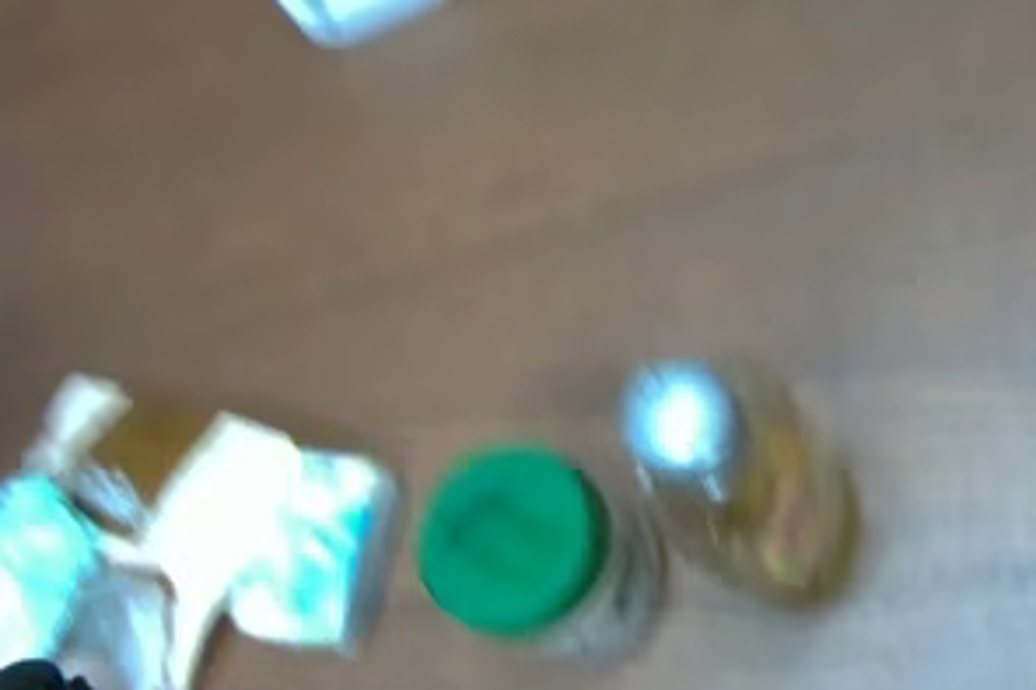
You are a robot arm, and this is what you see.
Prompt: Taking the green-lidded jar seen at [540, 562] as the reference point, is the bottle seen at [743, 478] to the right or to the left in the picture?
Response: Right.

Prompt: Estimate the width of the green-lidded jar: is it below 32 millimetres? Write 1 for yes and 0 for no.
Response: 0

